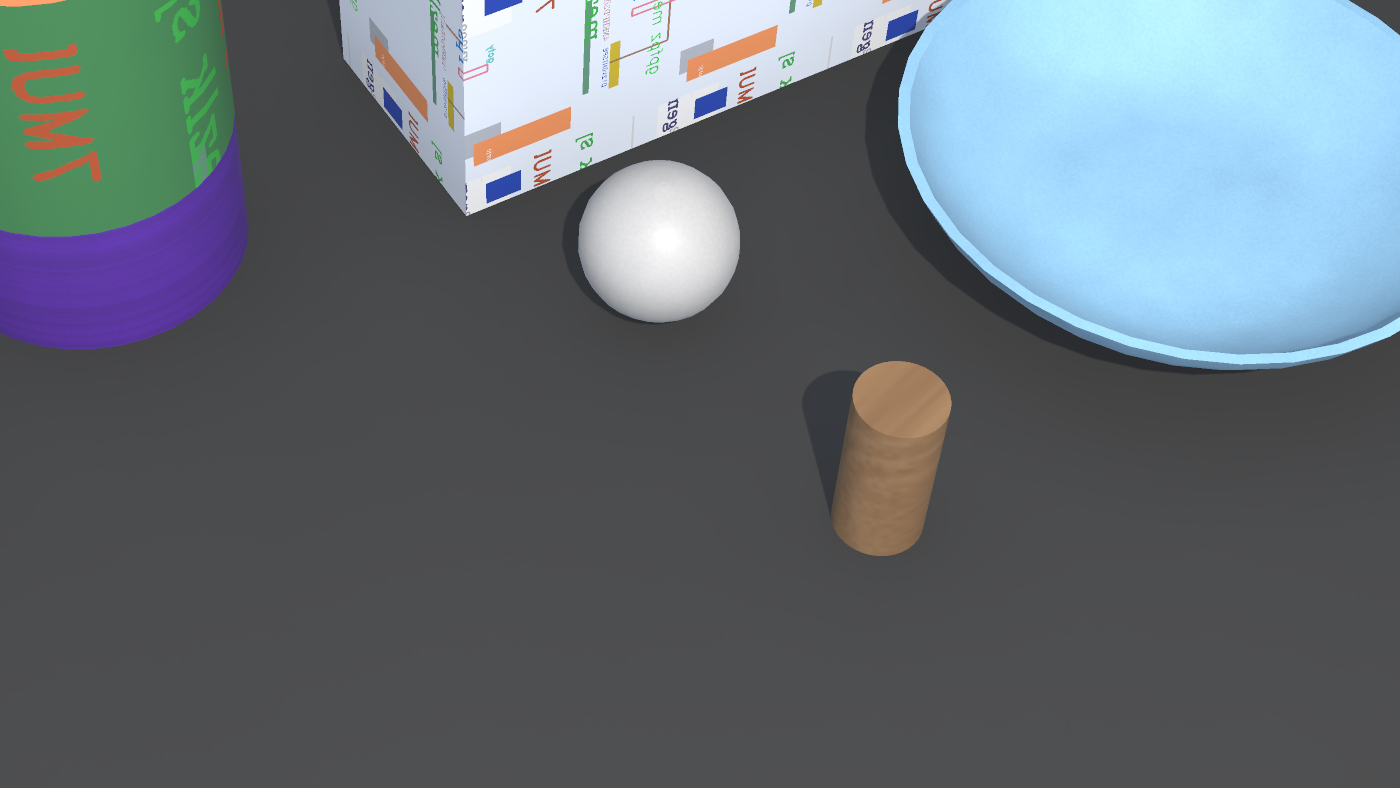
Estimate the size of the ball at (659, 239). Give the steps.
Actual span ≈ 3.9 cm
Opposite edges: (659, 160), (659, 322)
Span in pixels = 322 − 160 = 162 px
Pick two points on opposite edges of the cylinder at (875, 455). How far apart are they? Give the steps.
Actual span ≈ 2.1 cm
Opposite edges: (842, 449), (936, 467)
Span in pixels = √((936 − 842)² + (467 − 449)²) = 96 px
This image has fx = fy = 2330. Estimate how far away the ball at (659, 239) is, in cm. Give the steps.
Depth = focal length × actual span / span in pixels = 2330 × 3.9 / 162 = 56.1 cm
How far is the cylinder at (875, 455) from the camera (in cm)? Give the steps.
Depth = focal length × actual span / span in pixels = 2330 × 2.1 / 96 = 51.0 cm
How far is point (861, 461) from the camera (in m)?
0.518
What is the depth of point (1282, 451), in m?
0.568
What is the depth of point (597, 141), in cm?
60.8
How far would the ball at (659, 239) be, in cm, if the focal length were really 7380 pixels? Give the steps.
Depth = focal length × actual span / span in pixels = 7380 × 3.9 / 162 = 177.7 cm
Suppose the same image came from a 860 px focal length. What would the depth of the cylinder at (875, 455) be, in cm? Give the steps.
Depth = focal length × actual span / span in pixels = 860 × 2.1 / 96 = 18.8 cm
